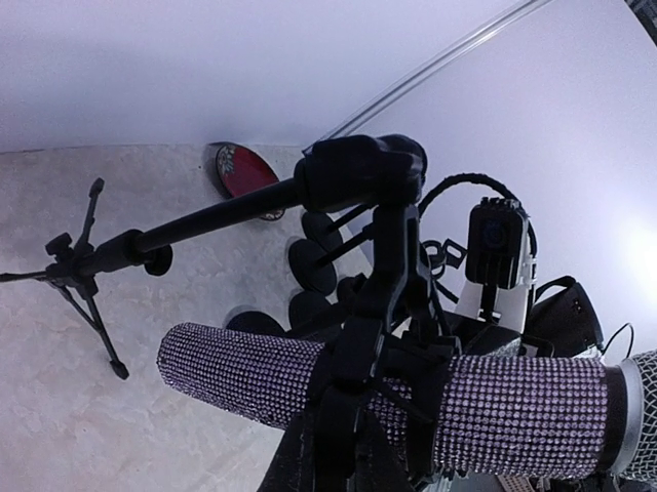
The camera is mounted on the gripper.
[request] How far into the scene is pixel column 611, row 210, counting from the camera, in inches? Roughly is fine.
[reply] 26
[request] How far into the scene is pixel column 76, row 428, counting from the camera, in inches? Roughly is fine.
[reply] 9
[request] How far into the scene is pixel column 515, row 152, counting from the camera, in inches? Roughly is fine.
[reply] 29
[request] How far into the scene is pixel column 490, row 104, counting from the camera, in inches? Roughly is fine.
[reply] 29
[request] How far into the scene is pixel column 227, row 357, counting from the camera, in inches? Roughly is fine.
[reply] 5
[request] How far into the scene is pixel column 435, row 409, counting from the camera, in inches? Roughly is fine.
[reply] 3
